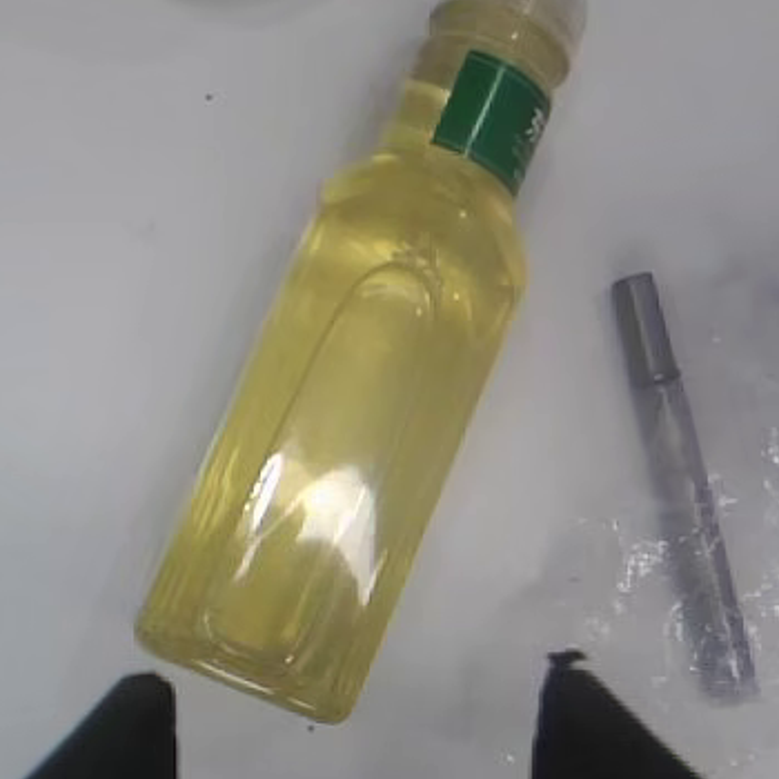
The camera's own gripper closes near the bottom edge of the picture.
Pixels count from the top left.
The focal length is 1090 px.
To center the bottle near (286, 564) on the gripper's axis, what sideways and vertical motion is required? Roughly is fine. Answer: 2 centimeters left and 5 centimeters down
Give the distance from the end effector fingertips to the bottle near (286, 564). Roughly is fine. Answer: about 15 centimeters
